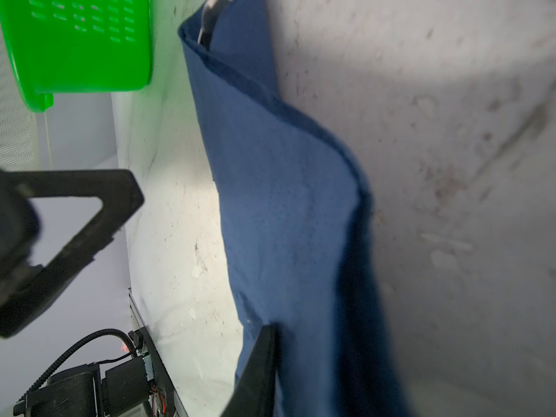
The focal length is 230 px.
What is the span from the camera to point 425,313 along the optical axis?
0.062m

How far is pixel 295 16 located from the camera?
0.078m

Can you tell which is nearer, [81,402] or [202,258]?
[202,258]

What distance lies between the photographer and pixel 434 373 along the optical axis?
0.202 ft

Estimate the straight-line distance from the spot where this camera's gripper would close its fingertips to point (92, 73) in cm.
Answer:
26.7

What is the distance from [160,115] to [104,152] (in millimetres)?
467

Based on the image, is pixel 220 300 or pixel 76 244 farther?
pixel 220 300

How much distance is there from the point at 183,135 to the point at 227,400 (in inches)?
7.53

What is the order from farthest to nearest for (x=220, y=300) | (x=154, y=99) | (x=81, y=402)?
(x=81, y=402) → (x=154, y=99) → (x=220, y=300)

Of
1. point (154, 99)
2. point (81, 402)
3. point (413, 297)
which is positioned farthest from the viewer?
point (81, 402)

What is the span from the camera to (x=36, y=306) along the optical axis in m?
0.104

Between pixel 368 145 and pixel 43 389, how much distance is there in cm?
45.5

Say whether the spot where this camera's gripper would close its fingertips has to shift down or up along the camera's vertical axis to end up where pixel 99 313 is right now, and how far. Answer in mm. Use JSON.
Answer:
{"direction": "down", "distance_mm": 207}

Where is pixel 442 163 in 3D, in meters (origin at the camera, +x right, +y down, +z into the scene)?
(0.039, -0.010, 0.053)

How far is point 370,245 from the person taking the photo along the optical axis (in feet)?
0.233

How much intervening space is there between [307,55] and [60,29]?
22.9 centimetres

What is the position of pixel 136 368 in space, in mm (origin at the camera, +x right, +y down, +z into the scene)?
(-214, 227, 371)

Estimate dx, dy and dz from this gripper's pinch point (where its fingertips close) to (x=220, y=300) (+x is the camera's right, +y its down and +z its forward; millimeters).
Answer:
(-41, 11, 68)

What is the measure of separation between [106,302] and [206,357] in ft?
1.961

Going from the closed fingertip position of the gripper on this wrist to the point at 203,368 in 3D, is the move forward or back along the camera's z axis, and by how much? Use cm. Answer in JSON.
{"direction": "forward", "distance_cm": 11.1}

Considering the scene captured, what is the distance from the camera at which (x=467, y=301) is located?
0.176ft

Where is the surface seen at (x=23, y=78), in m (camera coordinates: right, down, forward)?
(-0.194, -0.093, 0.183)

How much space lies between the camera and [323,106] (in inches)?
2.93

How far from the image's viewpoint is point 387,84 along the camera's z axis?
6.0 centimetres

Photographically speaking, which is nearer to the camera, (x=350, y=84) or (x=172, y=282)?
(x=350, y=84)

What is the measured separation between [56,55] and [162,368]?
367mm

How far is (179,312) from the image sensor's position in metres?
0.255
